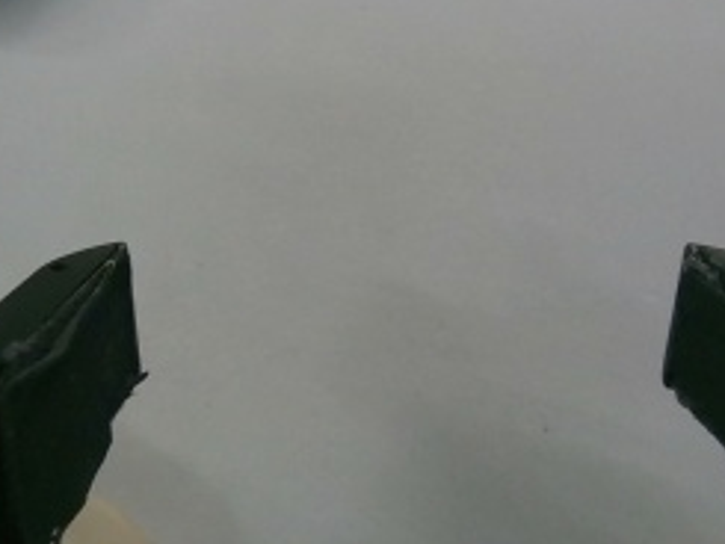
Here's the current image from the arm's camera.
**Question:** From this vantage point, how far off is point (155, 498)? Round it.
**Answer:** 6 inches

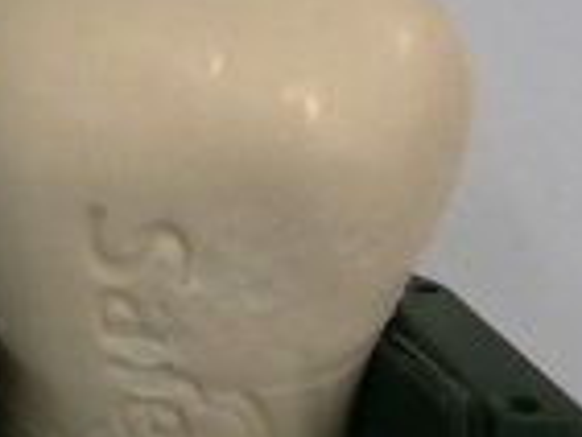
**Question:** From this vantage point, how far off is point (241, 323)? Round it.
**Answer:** 3 inches

